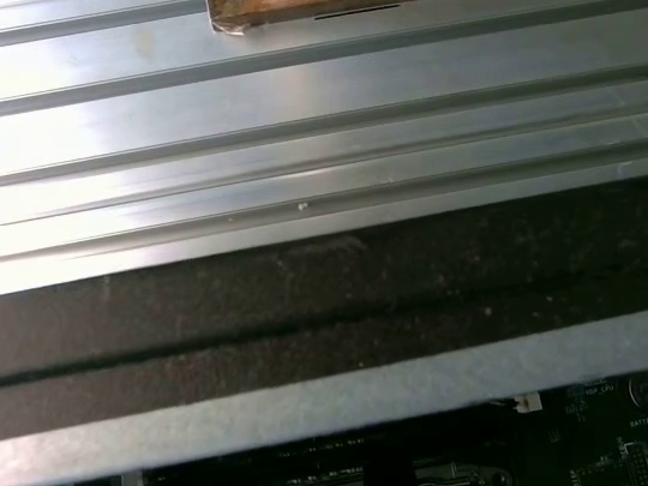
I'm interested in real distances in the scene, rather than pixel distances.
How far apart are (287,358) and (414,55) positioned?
0.749 feet

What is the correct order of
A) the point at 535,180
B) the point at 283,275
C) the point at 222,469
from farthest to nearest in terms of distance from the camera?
the point at 535,180 → the point at 222,469 → the point at 283,275

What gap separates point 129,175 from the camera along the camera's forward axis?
0.758ft

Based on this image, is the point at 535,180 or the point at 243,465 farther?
the point at 535,180

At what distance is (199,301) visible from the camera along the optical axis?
0.045 meters

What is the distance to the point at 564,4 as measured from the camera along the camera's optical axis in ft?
0.806

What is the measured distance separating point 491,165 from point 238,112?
0.414 ft

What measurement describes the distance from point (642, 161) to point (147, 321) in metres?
0.255

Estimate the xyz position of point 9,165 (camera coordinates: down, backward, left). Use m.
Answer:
(-0.038, -0.231, 0.153)

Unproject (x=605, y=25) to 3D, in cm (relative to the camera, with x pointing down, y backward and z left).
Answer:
(-11.2, -24.3, -14.5)

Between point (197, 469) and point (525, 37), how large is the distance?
0.251 metres

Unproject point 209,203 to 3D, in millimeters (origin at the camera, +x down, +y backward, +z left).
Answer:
(-19, -229, 55)

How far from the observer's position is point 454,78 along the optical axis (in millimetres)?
239

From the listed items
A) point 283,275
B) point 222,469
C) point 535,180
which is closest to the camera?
point 283,275

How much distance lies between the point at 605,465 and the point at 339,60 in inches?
8.38

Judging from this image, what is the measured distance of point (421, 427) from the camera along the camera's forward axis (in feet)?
0.593

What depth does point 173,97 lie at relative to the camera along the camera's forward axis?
0.238m

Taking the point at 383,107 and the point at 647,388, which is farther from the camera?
the point at 383,107

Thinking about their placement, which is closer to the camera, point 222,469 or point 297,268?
point 297,268

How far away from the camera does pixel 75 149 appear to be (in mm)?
233

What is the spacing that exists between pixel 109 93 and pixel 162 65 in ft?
0.097

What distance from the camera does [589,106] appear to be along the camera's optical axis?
0.773ft

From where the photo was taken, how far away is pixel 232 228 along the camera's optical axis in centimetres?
22.6
